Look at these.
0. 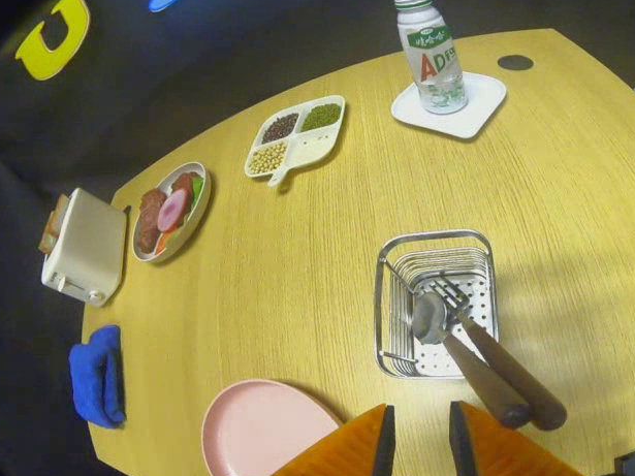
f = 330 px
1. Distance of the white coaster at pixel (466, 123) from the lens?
approximately 343 millimeters
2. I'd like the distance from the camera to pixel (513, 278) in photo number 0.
approximately 235 millimeters
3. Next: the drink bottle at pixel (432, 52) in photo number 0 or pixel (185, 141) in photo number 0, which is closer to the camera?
the drink bottle at pixel (432, 52) in photo number 0
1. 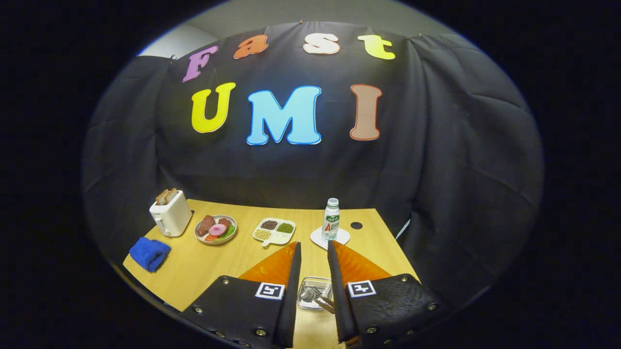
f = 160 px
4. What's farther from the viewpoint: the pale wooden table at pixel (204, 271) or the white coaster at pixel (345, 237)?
the white coaster
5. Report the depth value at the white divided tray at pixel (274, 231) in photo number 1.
approximately 565 millimeters
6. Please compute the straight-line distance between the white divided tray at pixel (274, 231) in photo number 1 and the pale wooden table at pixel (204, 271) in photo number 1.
approximately 344 millimeters
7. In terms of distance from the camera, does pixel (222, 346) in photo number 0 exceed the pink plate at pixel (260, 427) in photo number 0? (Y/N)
Y
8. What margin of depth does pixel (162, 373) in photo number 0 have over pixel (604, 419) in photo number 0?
approximately 258 millimeters
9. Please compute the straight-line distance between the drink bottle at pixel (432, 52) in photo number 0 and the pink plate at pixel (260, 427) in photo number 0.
approximately 477 millimeters
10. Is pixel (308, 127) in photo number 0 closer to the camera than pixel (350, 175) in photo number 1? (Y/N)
Y
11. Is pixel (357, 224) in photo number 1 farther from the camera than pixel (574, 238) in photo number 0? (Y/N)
Y
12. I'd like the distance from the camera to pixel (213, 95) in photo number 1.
approximately 537 millimeters
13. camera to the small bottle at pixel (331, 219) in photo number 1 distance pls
approximately 495 millimeters
